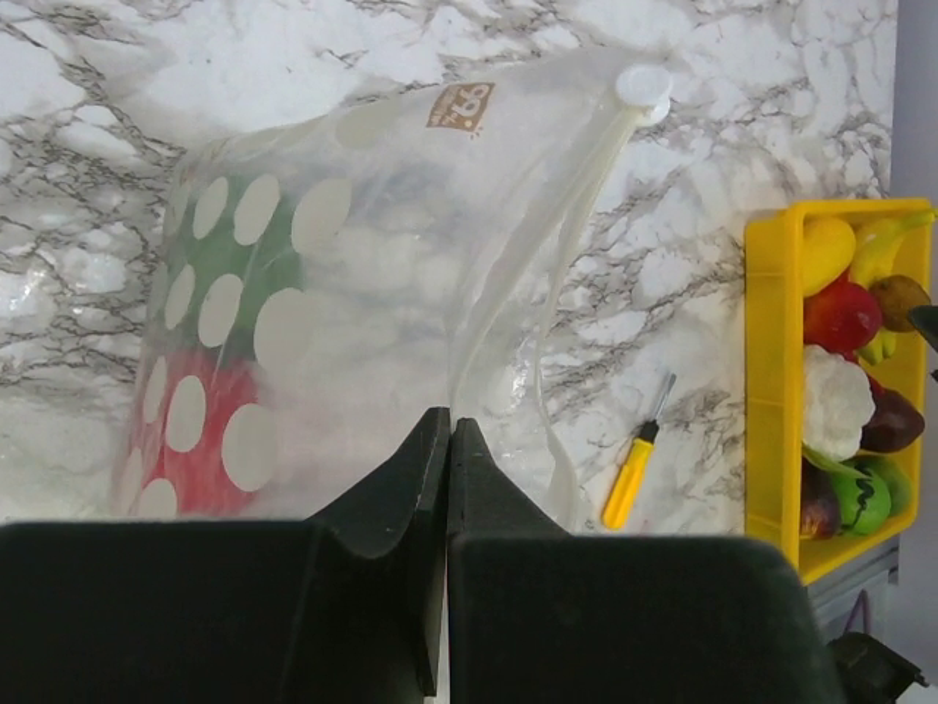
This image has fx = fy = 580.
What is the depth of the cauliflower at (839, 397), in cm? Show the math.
Real span ≈ 10.1 cm
Edges: (839, 355), (839, 461)
Apparent span = 461 - 355 = 106 px
Depth = focal length · real span / apparent span = 580 · 10.1 / 106 = 55.3 cm
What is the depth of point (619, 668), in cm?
2.9
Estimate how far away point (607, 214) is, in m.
0.47
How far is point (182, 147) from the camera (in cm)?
31.6
